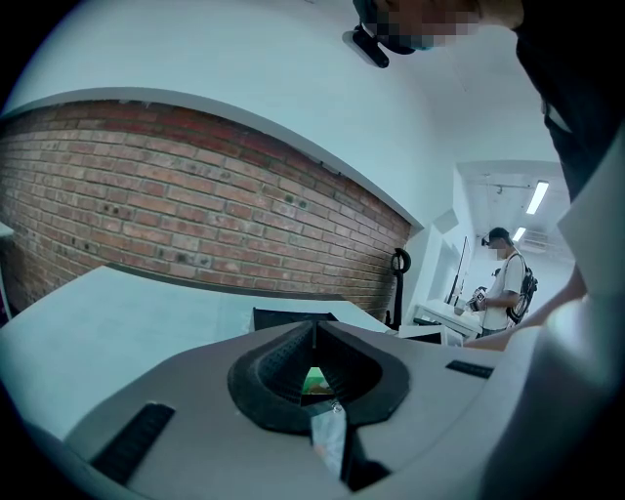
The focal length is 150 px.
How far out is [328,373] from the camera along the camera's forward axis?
8.6 cm

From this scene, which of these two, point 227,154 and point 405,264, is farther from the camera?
point 405,264

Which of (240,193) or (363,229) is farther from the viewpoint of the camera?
(363,229)

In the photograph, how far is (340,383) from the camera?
0.075 metres

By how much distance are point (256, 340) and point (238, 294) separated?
0.546 meters

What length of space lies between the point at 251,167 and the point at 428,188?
4.417ft

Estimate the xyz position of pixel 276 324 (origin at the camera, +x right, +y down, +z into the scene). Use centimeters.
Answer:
(-8.7, 18.1, 32.7)

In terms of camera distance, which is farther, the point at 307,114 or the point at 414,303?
the point at 414,303

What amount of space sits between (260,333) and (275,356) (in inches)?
0.97

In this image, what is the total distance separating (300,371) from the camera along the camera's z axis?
0.085 metres

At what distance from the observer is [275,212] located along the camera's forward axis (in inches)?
24.36

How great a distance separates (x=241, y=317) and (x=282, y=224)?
0.412m

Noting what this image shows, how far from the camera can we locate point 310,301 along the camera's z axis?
68.2 centimetres

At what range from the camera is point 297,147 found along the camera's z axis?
558 millimetres

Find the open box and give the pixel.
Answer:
[291, 314]

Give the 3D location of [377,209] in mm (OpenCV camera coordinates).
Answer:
(433, -272, 931)

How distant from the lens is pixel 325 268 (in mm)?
804

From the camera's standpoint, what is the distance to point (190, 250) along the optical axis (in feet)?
1.559
